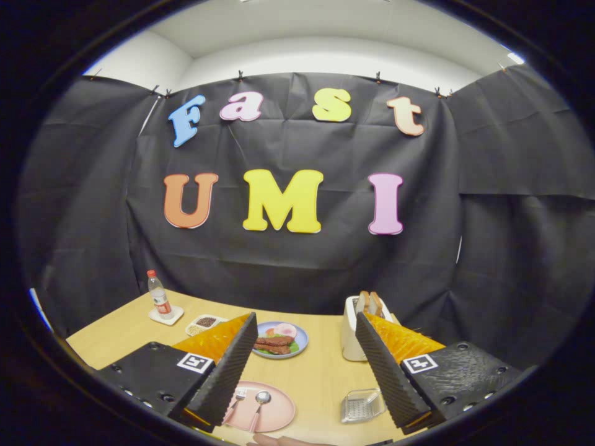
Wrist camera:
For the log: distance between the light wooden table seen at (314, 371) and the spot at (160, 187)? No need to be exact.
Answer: 116 cm
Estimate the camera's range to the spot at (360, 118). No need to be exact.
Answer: 82 cm
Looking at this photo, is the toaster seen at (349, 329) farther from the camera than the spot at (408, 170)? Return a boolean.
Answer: false
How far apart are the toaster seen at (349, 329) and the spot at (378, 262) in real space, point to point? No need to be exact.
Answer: 44 cm
